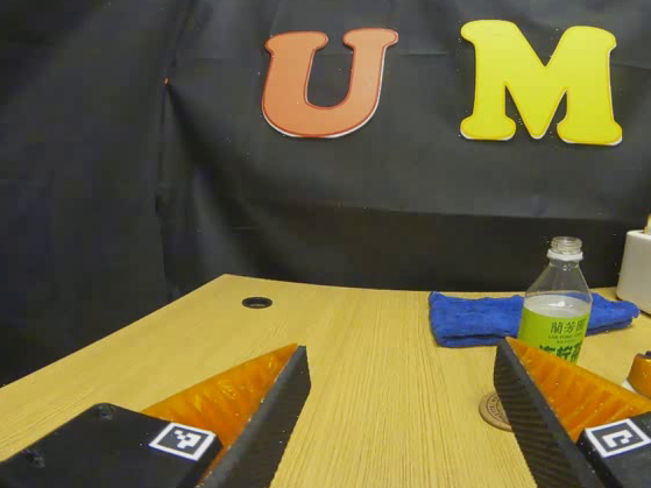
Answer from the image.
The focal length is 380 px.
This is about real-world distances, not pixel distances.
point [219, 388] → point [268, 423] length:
2.5 cm.
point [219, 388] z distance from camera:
11.8 cm.
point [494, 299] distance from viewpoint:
53.3 cm.
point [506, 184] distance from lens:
57.9 cm.
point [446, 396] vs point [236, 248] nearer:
Point [446, 396].
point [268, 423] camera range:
10.3 cm.
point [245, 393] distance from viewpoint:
11.8 cm.
